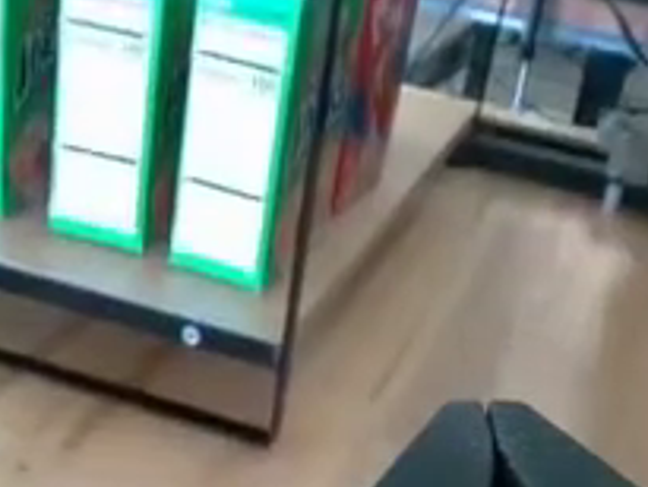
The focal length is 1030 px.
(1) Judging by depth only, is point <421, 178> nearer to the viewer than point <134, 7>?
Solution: nope
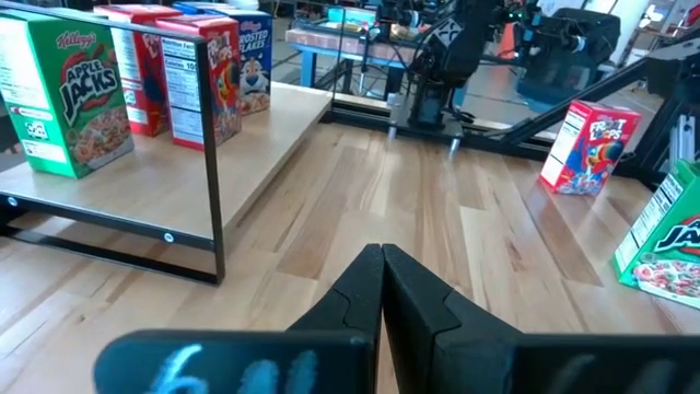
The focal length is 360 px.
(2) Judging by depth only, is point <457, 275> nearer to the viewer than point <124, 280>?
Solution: nope
